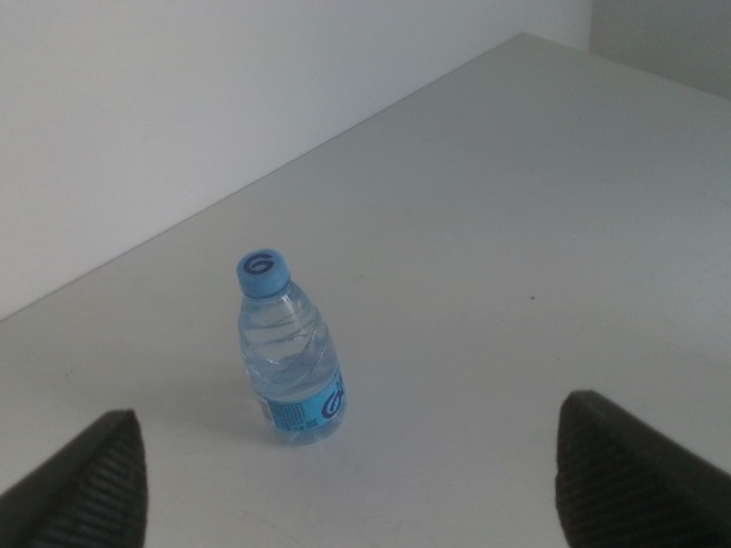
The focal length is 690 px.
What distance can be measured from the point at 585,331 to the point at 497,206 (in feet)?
0.562

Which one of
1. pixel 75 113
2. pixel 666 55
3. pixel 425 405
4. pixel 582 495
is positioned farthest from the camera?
pixel 666 55

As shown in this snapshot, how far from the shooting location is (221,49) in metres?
0.675

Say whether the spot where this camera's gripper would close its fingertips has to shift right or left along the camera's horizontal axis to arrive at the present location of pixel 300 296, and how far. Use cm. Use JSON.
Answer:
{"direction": "left", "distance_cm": 4.0}

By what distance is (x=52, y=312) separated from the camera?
26.01 inches

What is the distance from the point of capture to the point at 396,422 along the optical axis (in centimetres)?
51.9

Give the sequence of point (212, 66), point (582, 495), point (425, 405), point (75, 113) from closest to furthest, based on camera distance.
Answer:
point (582, 495)
point (425, 405)
point (75, 113)
point (212, 66)

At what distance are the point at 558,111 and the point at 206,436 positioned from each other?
1.694 ft

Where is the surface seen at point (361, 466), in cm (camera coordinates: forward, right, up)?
(49.6, -0.3, -13.8)

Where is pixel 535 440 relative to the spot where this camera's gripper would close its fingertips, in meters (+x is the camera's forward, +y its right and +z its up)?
(0.373, 0.121, -0.086)

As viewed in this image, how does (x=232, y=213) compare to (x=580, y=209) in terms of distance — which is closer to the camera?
(x=580, y=209)

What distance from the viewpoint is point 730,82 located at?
0.956 metres

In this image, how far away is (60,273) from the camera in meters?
0.678

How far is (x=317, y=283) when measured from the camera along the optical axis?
63.9 centimetres

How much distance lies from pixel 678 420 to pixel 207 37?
522mm

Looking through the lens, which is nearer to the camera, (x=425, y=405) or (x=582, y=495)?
(x=582, y=495)

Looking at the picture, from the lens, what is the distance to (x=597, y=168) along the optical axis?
0.698 m

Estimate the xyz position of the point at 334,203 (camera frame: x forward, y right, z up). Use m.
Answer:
(0.722, -0.033, 0.074)

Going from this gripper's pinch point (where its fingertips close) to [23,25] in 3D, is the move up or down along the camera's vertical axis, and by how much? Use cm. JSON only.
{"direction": "up", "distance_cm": 23.2}

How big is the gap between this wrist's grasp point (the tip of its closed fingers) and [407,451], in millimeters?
394

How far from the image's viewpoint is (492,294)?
0.597m

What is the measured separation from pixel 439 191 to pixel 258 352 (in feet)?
1.087

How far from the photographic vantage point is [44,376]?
0.602m

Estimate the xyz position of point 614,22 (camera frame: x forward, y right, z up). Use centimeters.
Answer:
(104.9, 36.8, 37.4)

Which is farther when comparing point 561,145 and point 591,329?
point 561,145

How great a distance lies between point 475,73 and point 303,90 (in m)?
0.234

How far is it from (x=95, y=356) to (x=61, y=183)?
16.6 cm
